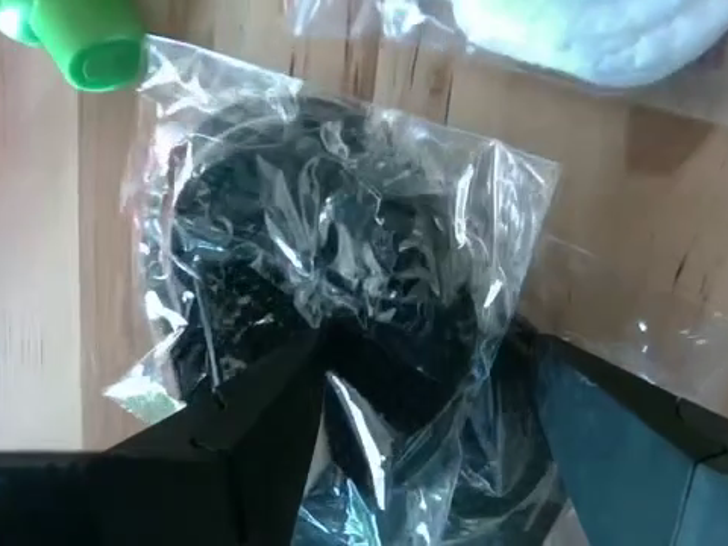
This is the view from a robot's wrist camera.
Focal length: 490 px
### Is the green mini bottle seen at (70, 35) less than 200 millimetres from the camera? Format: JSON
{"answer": true}

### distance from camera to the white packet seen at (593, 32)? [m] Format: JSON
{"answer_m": 0.088}

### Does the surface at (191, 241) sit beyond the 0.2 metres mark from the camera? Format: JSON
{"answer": false}

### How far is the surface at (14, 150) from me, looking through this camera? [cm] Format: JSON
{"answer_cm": 15.3}

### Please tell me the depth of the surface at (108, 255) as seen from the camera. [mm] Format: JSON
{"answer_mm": 148}

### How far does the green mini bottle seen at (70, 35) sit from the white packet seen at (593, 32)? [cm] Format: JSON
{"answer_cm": 11.4}

